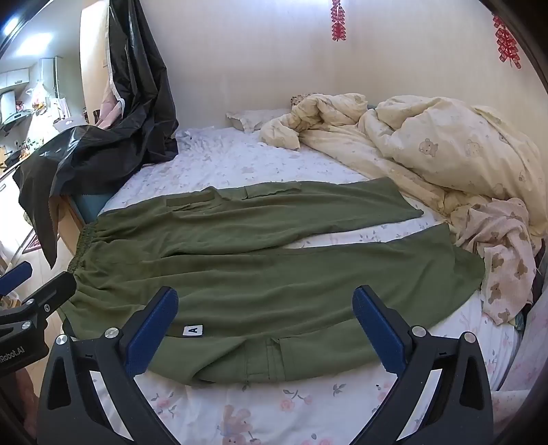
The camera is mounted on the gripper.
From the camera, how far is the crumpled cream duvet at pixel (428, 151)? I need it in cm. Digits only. 45.4
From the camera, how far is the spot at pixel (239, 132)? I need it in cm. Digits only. 127.6
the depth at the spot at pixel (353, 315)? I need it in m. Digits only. 0.304
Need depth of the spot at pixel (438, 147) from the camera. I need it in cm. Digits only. 41.8
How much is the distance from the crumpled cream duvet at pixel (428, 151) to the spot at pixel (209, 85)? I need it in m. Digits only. 1.486
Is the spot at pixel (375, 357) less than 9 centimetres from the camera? no
